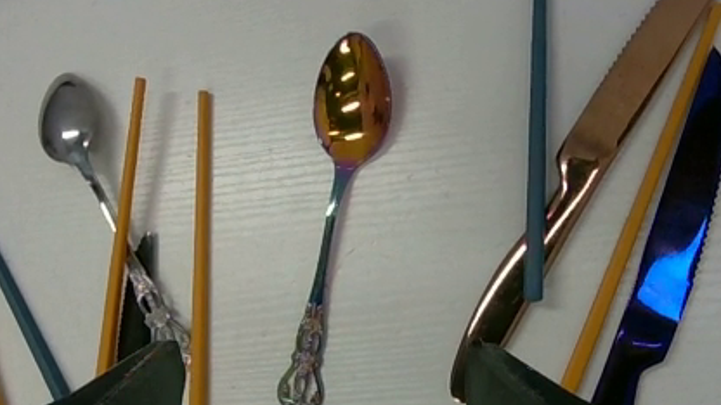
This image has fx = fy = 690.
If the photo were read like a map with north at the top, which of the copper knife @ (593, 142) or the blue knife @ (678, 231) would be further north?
The copper knife.
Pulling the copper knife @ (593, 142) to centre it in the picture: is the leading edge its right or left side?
Left.
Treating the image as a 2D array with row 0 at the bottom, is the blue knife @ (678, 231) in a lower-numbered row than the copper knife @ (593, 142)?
Yes.
